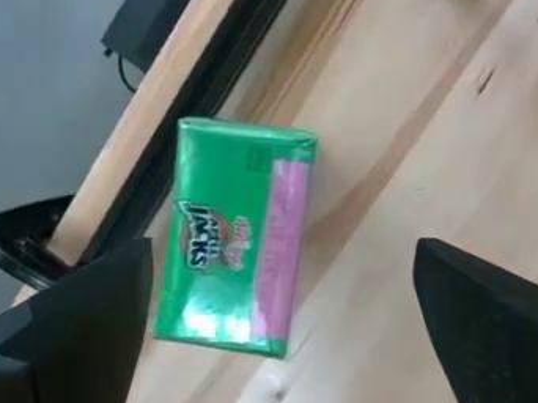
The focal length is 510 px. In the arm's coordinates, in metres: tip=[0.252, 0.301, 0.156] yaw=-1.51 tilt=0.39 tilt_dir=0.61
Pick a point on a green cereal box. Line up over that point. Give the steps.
Green cereal box: at (243, 164)
Going straight down, the gripper lands at: (309, 235)
Offset right in the image ≈ -0.020 m
Offset up in the image ≈ 0.021 m
Image right, in the arm's axes = (cos(yaw), sin(yaw)) = (cos(-1.51), sin(-1.51)) = (0.061, -0.998)
Image up, in the arm's axes = (-sin(yaw), cos(yaw)) = (0.998, 0.061)
Move = offset right * image right + offset up * image up = -0.020 * (0.061, -0.998) + 0.021 * (0.998, 0.061) = (0.020, 0.021) m
New position = tip + move = (0.252, 0.301) + (0.020, 0.021) = (0.272, 0.322) m
Length of the move = sqrt(0.020^2 + 0.021^2) = 0.029 m
Already lined up (within 0.02 m)? 0.029 >= 0.02, so no
